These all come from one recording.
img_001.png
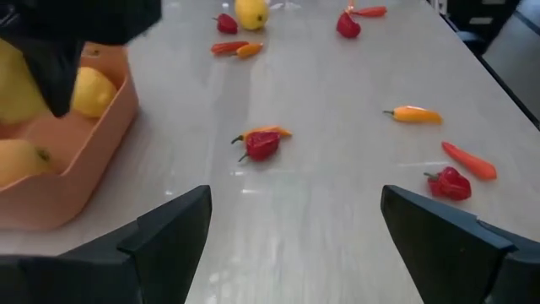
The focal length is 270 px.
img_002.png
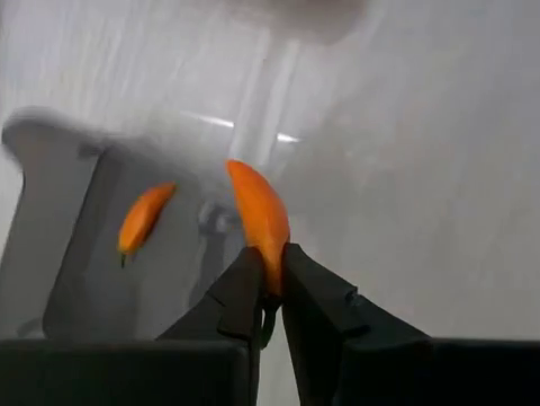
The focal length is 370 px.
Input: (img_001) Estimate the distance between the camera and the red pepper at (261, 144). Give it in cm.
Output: 27.4 centimetres
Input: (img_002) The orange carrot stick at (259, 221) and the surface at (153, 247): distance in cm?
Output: 16.9 centimetres
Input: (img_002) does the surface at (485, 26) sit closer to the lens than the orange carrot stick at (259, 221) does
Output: no
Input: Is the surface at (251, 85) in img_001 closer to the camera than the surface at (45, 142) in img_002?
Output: no
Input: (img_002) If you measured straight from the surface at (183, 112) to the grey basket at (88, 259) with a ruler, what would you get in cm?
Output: 13.1 centimetres
